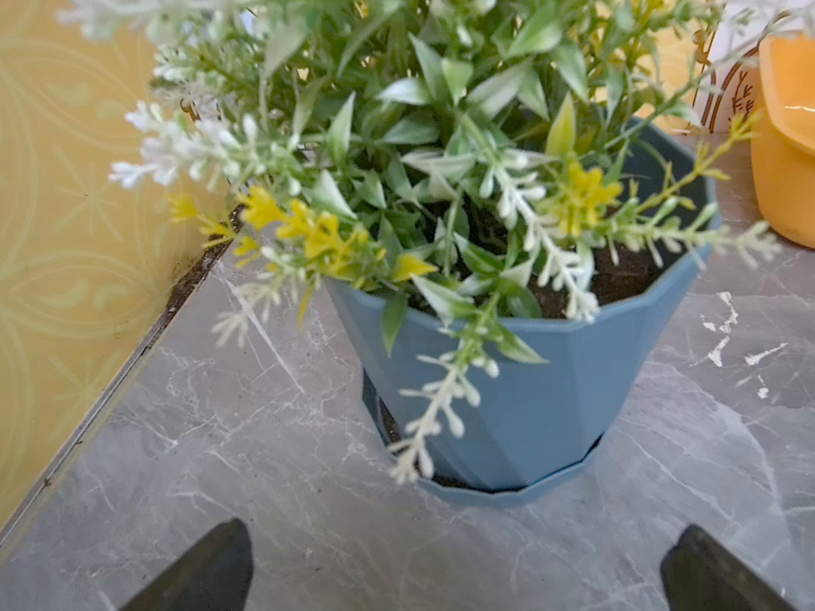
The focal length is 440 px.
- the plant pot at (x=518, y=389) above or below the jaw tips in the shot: above
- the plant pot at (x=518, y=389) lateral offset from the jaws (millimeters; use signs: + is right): +18
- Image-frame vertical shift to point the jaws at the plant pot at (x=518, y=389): up
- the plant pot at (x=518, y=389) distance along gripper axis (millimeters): 33
